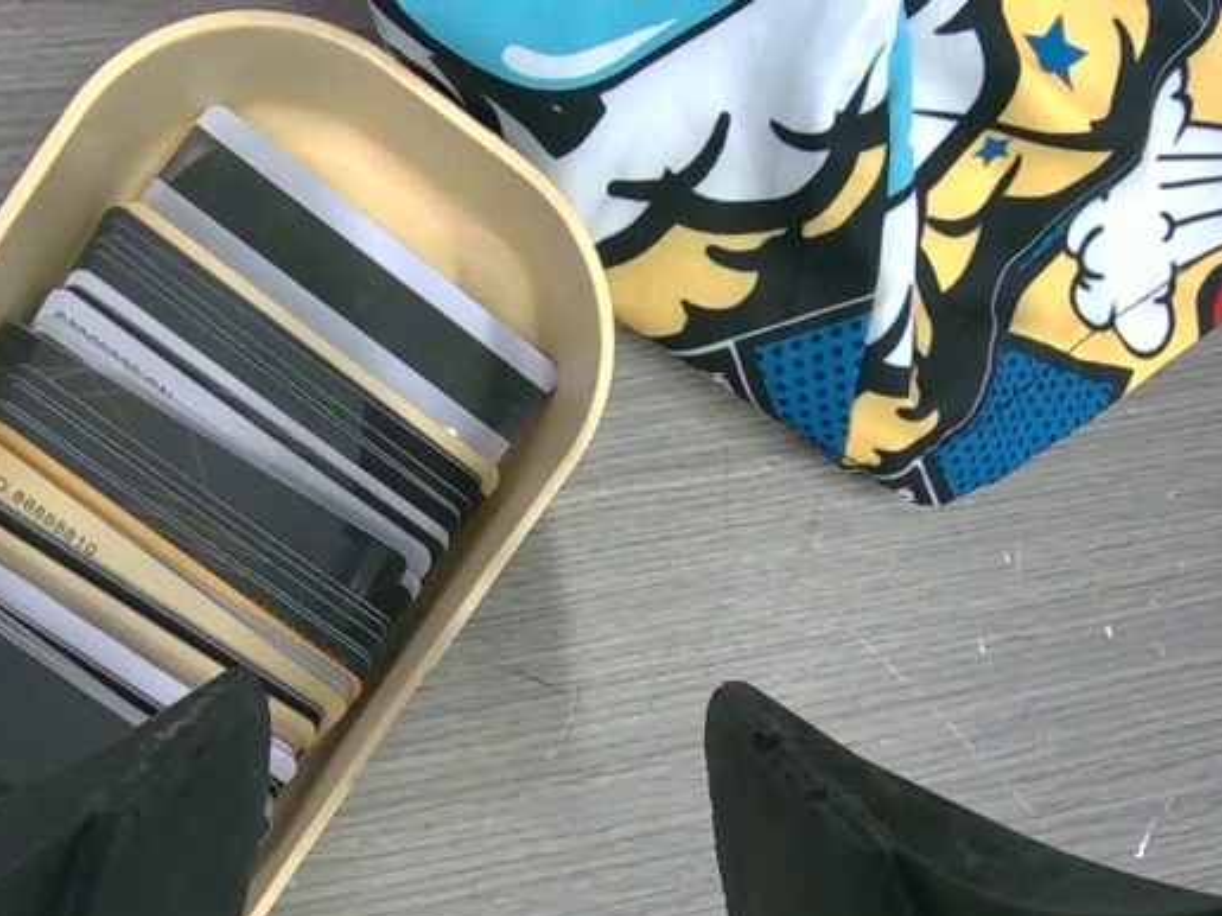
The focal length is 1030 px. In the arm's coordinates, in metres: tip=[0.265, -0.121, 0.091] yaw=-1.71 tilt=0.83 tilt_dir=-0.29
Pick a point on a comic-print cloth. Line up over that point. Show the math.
Comic-print cloth: pixel (938, 202)
Going straight down, the gripper lands at: (456, 666)
Offset right in the picture ~ 0.102 m
Offset up in the picture ~ 0.091 m
Picture right, in the arm's axes = (cos(yaw), sin(yaw)) = (cos(-1.71), sin(-1.71)) = (-0.139, -0.990)
Picture up, in the arm's axes = (-sin(yaw), cos(yaw)) = (0.990, -0.139)
Move = offset right * picture right + offset up * picture up = 0.102 * (-0.139, -0.990) + 0.091 * (0.990, -0.139) = (0.076, -0.114) m
Target = tip + move = (0.265, -0.121) + (0.076, -0.114) = (0.341, -0.235) m
Length of the move = sqrt(0.076**2 + (-0.114)**2) = 0.137 m
Lined up before the move (within 0.02 m)? 0.137 >= 0.02, so no
